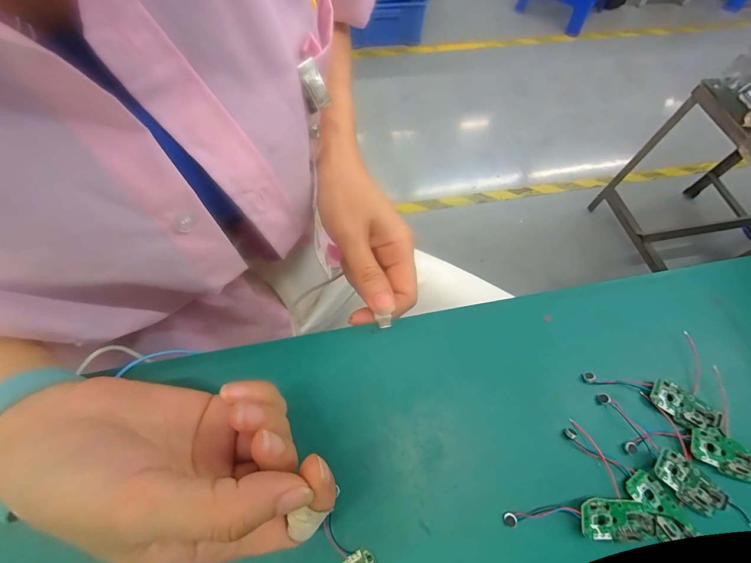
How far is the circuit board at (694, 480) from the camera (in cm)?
18.2
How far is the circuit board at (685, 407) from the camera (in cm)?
20.2
